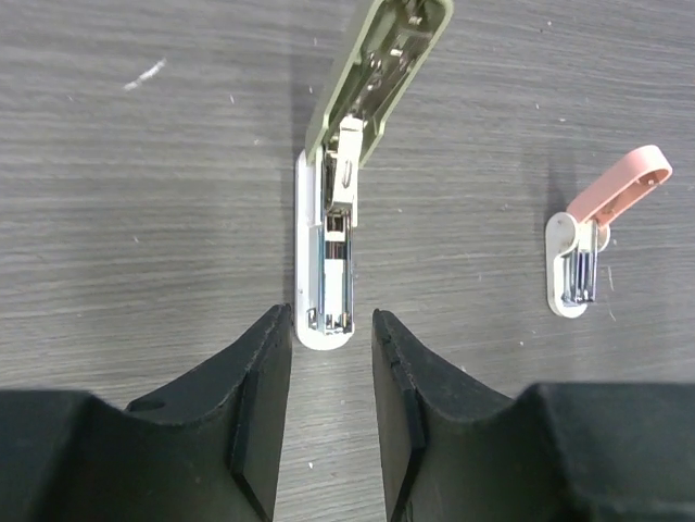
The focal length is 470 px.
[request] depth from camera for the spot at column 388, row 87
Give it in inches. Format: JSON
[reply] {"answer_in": 7.4}
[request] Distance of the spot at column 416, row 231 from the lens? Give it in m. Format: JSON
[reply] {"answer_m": 0.273}
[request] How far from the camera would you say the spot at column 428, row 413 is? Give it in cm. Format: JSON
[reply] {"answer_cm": 6.7}
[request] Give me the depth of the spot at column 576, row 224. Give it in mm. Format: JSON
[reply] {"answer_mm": 281}
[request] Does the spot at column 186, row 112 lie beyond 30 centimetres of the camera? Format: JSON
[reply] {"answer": false}
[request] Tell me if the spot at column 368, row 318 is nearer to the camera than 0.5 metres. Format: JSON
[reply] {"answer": true}
